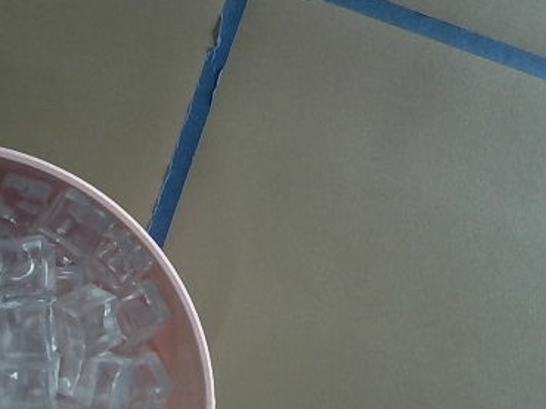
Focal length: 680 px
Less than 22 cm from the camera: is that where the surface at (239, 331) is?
Nope
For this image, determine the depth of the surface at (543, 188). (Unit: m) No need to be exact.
0.37 m or so.
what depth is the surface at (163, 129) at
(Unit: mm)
Close to 339 mm.
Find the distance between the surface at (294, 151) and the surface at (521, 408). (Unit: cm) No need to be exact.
Straight line: 18 cm.
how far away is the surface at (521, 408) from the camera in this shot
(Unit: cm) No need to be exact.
The surface at (521, 408) sits about 38 cm away.
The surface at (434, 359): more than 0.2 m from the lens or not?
Yep
